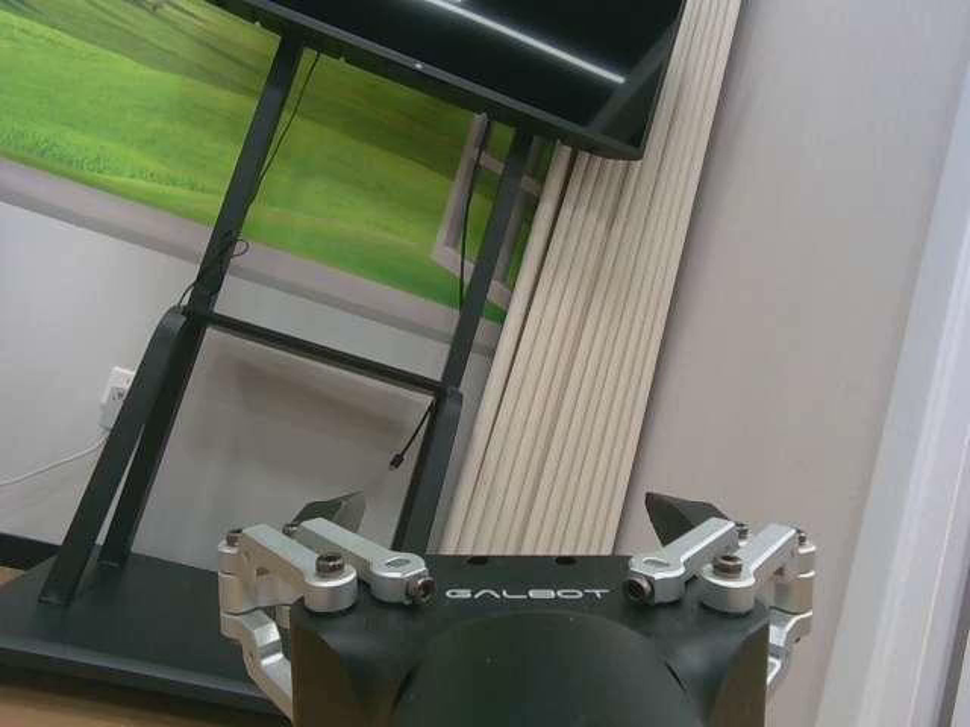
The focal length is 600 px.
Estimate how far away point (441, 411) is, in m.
1.10
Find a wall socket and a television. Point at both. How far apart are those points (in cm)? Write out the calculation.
Wall socket: pixel (118, 374), depth ≈ 120.8 cm
Television: pixel (570, 71), depth ≈ 117.9 cm
Offset across the image ≈ 110.3 cm
Depth offset = 120.8 − 117.9 = 2.9 cm
Straight-line distance = √(offset across the image² + depth offset²) = √(110.3² + 2.9²) = 110.3 cm
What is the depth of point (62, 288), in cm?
119.3
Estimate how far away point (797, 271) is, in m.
1.04
